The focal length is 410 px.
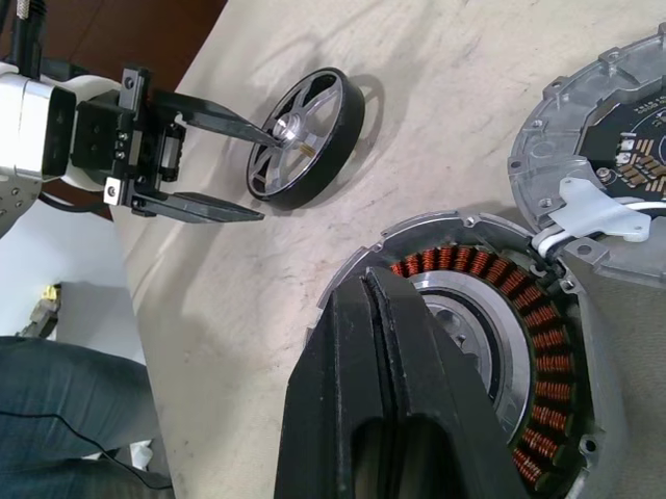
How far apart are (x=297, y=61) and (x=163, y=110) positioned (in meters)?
0.109

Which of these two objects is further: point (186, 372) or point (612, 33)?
point (186, 372)

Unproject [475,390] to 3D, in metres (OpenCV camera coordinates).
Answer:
(0.022, 0.020, 0.060)

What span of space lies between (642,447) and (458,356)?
0.219 feet

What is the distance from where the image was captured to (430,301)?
0.124 metres

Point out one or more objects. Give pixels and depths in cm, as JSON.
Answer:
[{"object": "lid", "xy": [614, 114], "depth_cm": 11.2}, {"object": "motor housing", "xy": [542, 343], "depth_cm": 10.1}]

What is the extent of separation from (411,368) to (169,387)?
236mm

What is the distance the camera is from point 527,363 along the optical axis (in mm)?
100

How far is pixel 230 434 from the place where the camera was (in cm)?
19.9

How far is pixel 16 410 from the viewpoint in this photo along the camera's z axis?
1.832ft

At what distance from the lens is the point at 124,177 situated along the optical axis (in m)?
0.224

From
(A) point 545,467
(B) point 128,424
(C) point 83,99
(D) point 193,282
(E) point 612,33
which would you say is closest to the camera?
(A) point 545,467

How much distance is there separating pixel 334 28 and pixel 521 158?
20.6 centimetres

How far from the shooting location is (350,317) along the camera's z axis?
0.073m

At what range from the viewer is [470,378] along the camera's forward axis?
2.45 inches

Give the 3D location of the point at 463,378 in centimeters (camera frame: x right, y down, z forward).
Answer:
(2.0, 1.9, 6.2)

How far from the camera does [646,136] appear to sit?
0.105 meters

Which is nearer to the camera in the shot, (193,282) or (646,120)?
(646,120)
